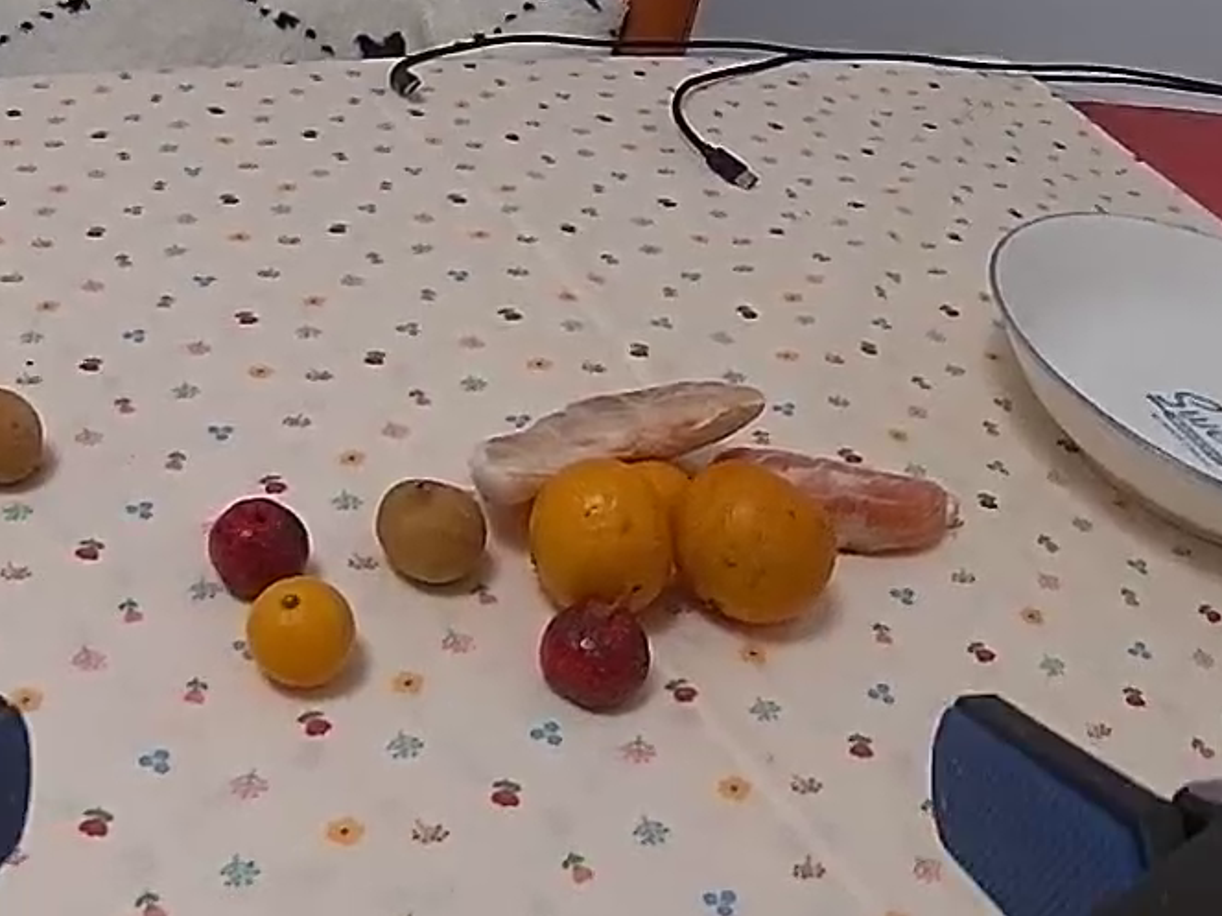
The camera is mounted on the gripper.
Suppose the photo fades out column by column, beginning on the right. Is the white plate at pixel <1202, 369> gone before the middle of the picture? yes
If the brown fruit at pixel <434, 535> drifted to the right in the image, would it gain clearance from the dark red fruit at pixel <249, 544>? yes
If the camera were centred on the dark red fruit at pixel <249, 544> and should pan to centre the small orange fruit at pixel <752, 535>, which pan direction would be an error, right or left? left
Where would you grab the white plate at pixel <1202, 369>, its left or right side, to pull it out toward the nearest side edge of the image? right
If this photo were rotated 90 degrees clockwise, would the brown fruit at pixel <434, 535> end up above or below the small orange fruit at pixel <752, 535>? above
